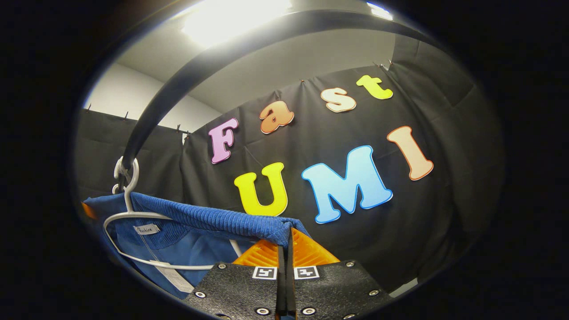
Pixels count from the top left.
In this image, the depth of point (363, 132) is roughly 602mm.
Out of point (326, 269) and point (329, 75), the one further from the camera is point (329, 75).
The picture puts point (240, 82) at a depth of 1876mm.
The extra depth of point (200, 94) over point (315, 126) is 1115mm.
